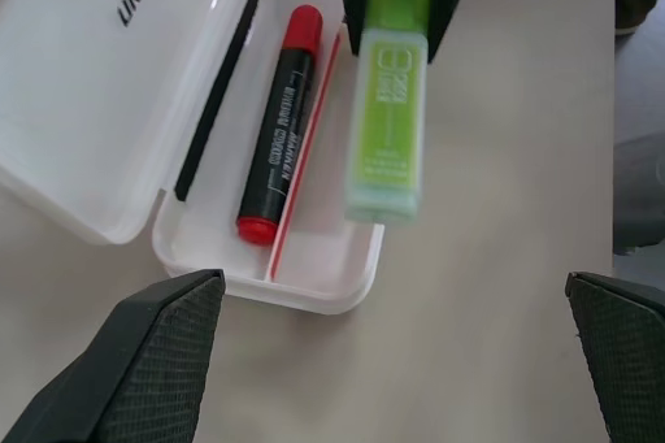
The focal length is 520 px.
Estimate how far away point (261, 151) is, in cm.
20.6
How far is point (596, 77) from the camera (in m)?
0.240
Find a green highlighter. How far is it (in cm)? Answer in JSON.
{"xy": [383, 189], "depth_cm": 13.6}
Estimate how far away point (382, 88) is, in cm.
15.0
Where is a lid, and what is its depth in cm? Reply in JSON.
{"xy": [88, 52], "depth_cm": 16.1}
